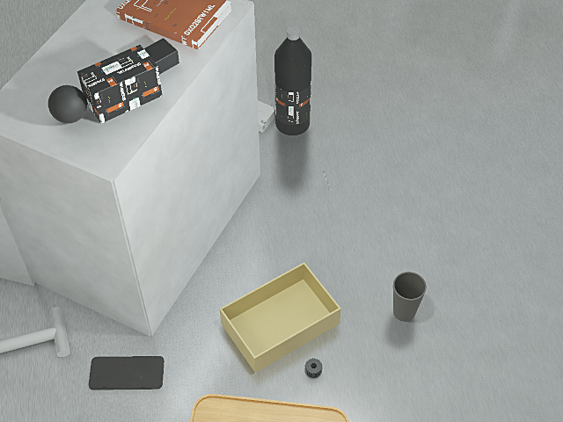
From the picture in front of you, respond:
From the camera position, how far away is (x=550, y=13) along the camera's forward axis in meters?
2.557

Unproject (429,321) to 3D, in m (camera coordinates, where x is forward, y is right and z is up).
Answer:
(1.970, 0.321, -0.239)

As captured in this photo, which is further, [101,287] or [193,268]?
[193,268]

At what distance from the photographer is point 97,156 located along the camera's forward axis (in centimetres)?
155.5

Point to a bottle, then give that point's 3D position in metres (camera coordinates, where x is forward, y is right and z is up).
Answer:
[293,84], at (2.145, 0.028, 0.298)

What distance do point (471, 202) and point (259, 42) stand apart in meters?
0.752

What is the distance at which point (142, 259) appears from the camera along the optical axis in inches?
69.12

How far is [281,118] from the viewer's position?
2.255m

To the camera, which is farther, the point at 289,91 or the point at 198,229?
the point at 289,91

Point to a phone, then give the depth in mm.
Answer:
[127, 373], 1890 mm

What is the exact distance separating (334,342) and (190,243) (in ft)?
1.228

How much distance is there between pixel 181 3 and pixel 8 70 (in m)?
0.861

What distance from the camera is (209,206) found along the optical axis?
1.980 metres

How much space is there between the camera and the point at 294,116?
223.3cm

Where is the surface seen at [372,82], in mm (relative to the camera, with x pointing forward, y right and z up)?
(2400, 240, 340)

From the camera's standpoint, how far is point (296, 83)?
2.144m

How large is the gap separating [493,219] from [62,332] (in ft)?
3.320

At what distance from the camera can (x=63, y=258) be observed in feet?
6.085

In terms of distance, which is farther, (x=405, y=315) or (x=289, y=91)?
(x=289, y=91)
